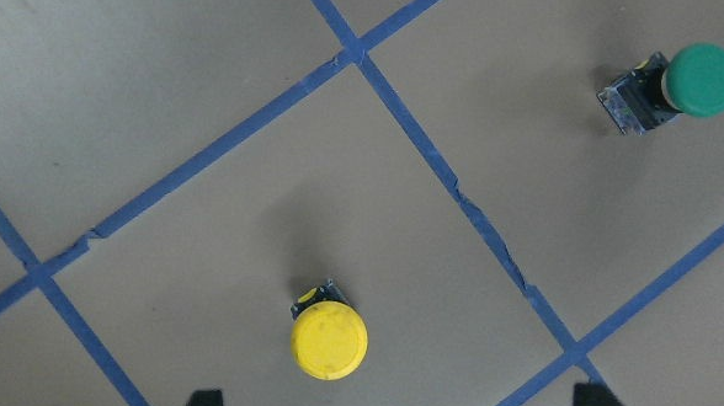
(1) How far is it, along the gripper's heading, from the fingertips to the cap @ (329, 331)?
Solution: 12.0 cm.
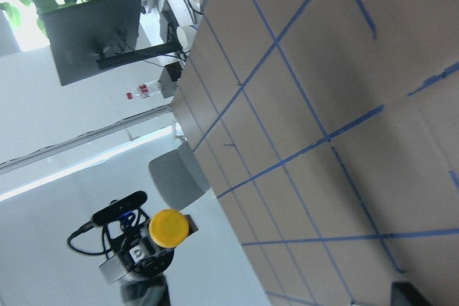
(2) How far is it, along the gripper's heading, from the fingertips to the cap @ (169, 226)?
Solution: 24.4 cm.
